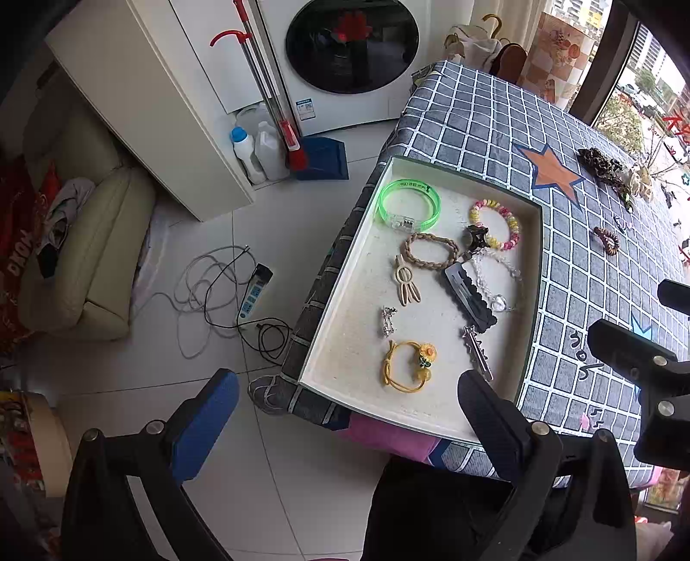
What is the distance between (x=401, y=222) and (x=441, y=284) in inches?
3.34

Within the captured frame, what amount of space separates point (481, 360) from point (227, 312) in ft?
2.881

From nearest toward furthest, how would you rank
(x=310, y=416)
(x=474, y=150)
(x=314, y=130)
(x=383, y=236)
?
(x=310, y=416) → (x=383, y=236) → (x=474, y=150) → (x=314, y=130)

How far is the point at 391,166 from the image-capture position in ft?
1.027

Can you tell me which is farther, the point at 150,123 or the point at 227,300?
the point at 227,300

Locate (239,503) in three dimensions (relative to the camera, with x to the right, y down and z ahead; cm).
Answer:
(-39.3, 75.3, 68.2)

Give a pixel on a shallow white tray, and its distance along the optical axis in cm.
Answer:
[337, 302], 28.1 cm

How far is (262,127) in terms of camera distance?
0.858m

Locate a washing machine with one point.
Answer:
(349,48)

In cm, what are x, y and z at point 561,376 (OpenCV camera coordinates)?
(25.9, 9.8, 23.4)

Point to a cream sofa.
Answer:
[82,250]

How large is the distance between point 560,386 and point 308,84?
117.2cm

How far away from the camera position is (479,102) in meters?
0.377

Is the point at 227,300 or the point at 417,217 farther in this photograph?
the point at 227,300

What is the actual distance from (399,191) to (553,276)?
23.3 cm

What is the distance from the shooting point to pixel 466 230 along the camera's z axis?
29.5 centimetres

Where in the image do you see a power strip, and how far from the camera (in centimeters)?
[255,294], 90.1 centimeters

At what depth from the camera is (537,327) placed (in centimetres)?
25.6

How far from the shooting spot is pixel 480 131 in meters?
0.345

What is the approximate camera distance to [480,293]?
26.7 cm

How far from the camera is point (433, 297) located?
0.904 feet
